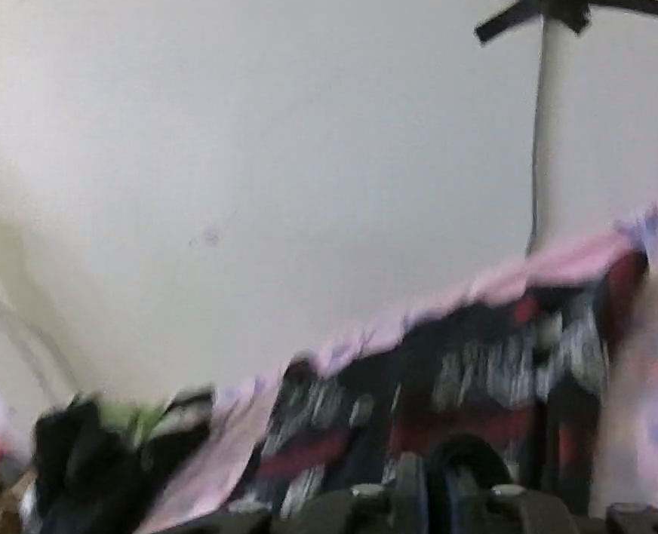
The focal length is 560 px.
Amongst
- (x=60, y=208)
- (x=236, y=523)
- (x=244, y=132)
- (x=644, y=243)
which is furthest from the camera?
(x=60, y=208)

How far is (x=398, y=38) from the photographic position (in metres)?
0.49

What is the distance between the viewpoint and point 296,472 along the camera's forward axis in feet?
1.49

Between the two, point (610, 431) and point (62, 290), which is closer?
point (610, 431)

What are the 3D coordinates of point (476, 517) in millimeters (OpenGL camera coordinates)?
(23, -41, -83)

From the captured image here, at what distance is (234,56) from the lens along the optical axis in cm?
57.3

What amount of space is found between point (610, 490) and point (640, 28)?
1.199ft

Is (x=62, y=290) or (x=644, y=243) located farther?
(x=62, y=290)

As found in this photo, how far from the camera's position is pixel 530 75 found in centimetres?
44.6

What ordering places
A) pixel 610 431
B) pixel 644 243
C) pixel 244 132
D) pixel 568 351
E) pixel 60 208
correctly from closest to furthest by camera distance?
pixel 610 431 → pixel 568 351 → pixel 644 243 → pixel 244 132 → pixel 60 208

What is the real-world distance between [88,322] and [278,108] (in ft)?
1.78

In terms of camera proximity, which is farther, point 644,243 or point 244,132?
point 244,132

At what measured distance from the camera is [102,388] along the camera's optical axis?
962mm

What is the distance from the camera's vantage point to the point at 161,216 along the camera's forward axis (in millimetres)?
714

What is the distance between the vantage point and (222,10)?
0.56 metres

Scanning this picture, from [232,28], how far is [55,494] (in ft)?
1.87

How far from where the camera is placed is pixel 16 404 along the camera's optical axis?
998mm

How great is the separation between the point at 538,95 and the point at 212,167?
1.220 ft

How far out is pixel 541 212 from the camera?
49.0 centimetres

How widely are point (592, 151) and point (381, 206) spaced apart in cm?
21.5

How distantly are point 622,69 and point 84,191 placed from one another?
704mm

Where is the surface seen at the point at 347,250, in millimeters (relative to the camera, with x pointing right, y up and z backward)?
(20, 18, -605)

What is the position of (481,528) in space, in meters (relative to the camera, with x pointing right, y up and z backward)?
(0.023, -0.041, -0.079)
